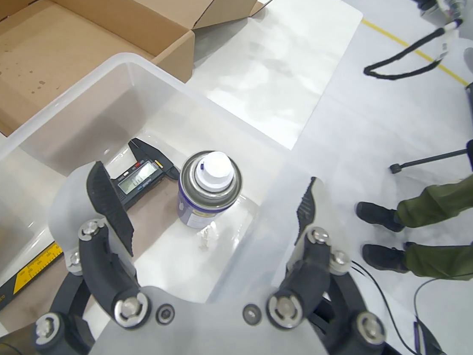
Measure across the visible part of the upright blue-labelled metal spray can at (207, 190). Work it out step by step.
Actual size: about 4.1 cm
Edges: (185, 163), (224, 211)
Size in the image = sqrt((224 - 185)^2 + (211 - 163)^2) = 62 px
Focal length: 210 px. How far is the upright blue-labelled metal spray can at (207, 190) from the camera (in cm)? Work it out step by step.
Distance from the camera = focal length * actual size / size in the image = 210 * 4.1 / 62 = 13.9 cm
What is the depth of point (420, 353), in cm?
51.1
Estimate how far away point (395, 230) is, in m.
1.011
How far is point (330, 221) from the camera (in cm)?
9.4
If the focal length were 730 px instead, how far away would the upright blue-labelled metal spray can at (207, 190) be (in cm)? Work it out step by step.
Distance from the camera = focal length * actual size / size in the image = 730 * 4.1 / 62 = 48.3 cm
